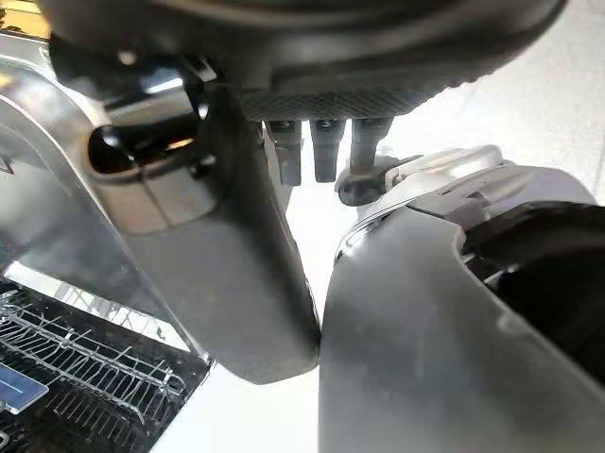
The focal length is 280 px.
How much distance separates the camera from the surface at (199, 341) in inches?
2.9 inches
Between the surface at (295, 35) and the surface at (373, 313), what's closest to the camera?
the surface at (295, 35)
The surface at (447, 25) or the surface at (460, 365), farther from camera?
the surface at (460, 365)
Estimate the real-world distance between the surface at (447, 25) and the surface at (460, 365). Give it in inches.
3.3 inches
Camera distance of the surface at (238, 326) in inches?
2.7 inches
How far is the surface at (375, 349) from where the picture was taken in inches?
3.0 inches
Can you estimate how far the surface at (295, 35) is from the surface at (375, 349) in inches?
3.0 inches
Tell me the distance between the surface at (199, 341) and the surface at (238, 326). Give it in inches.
0.6 inches
